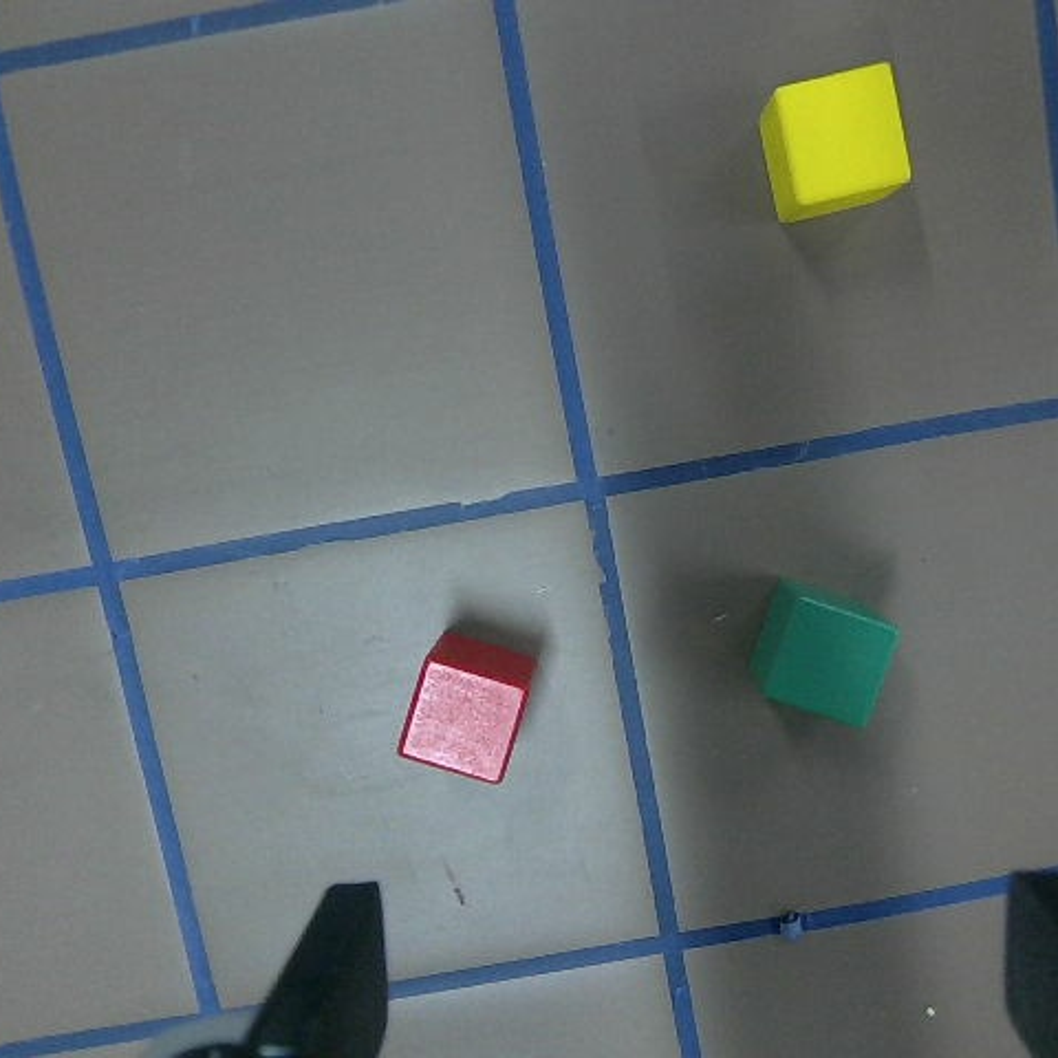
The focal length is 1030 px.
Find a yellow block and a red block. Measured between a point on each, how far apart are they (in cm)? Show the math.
Yellow block: at (834, 133), depth ≈ 41.8 cm
Red block: at (472, 688), depth ≈ 45.6 cm
Offset across the image ≈ 27.7 cm
Depth offset = 45.6 - 41.8 = 3.8 cm
Total distance = sqrt(offset across the image^2 + depth offset^2) = sqrt(27.7^2 + 3.8^2) = 28.0 cm
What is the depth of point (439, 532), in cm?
49.4
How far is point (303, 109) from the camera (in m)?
0.459
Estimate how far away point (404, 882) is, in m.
0.522
